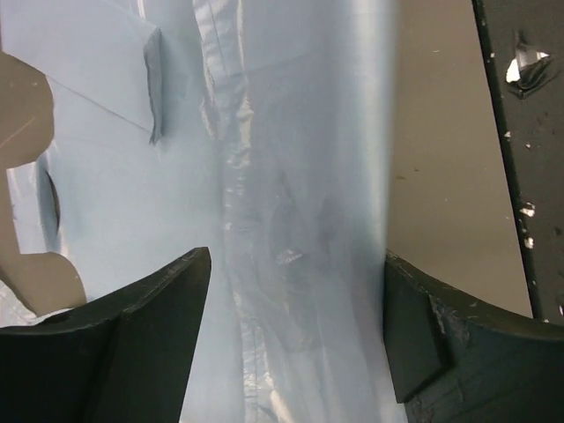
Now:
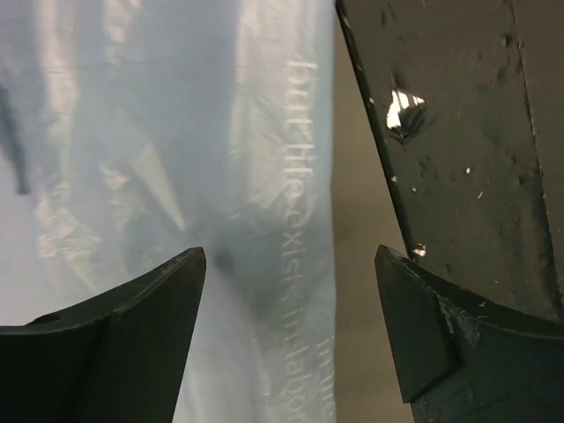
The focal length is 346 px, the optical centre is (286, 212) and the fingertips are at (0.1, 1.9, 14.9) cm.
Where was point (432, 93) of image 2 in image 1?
[558, 47]
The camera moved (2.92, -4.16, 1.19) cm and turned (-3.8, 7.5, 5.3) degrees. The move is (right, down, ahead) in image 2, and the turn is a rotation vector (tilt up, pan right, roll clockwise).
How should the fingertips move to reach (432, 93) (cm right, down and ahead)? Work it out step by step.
Same point in image 1: (558, 47)
Lens distortion: small
Without the rotation = (558, 47) rotated by (3.8, -7.5, -5.3) degrees = (483, 12)
Disparity in y = 12 - 93 = -81 px
Pixels from centre = 12 - 212 = -200 px
Depth = (focal length · move down - pixels from centre · move ahead) / disparity = (346 · (-4.16) - (-200) · 1.19) / (-81) = (-1439.36 - (-238)) / (-81) = -1201.36 / (-81) = 14.8 cm
Right of the camera = (x - centre x) · depth / focal length = (432 - 286) · 14.8 / 346 = 6.2 cm
Down from the camera = (y - centre y) · depth / focal length = (93 - 212) · 14.8 / 346 = -5.1 cm
Offset = (right, down, depth) - fingertips = (6.2, -5.1, 14.8) - (0.1, 1.9, 14.9) = (6.1, -7.0, -0.1) cm
Is that point where the fingertips would close? no
